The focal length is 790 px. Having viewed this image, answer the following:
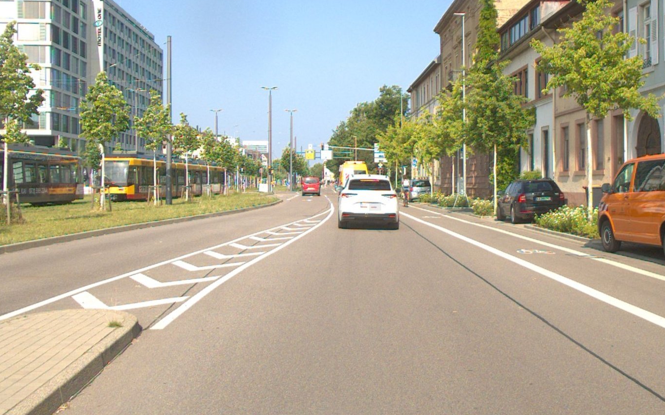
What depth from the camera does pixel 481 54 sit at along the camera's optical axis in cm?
5185

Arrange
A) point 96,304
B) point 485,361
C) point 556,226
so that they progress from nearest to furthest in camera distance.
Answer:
point 485,361 < point 96,304 < point 556,226

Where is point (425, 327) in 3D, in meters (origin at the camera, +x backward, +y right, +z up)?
(-8.50, 0.99, -1.23)

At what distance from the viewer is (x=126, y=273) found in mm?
13092

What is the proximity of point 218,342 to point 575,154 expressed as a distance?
97.3 ft

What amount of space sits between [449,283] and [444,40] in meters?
60.5

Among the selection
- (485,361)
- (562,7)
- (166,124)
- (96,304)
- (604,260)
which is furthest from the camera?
(166,124)

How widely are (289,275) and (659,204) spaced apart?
277 inches

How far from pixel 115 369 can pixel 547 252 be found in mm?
13517

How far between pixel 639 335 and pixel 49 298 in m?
7.10

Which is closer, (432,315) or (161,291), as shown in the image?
(432,315)

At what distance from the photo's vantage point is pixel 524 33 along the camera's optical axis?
43724mm

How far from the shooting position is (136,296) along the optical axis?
10451mm

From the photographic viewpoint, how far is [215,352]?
7.14 metres

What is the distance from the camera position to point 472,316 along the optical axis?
9177 mm

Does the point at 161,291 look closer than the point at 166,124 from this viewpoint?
Yes

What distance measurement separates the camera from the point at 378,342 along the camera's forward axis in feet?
24.8

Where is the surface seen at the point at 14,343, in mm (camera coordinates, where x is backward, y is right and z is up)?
(-6916, -2718, -1106)

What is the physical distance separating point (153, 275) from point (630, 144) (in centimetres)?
2096

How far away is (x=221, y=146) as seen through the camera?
73121mm

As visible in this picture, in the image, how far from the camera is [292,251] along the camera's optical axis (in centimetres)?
1801

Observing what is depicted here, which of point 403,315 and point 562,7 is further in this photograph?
point 562,7

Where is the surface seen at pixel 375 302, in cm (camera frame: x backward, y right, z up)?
(-1030, 57, -117)
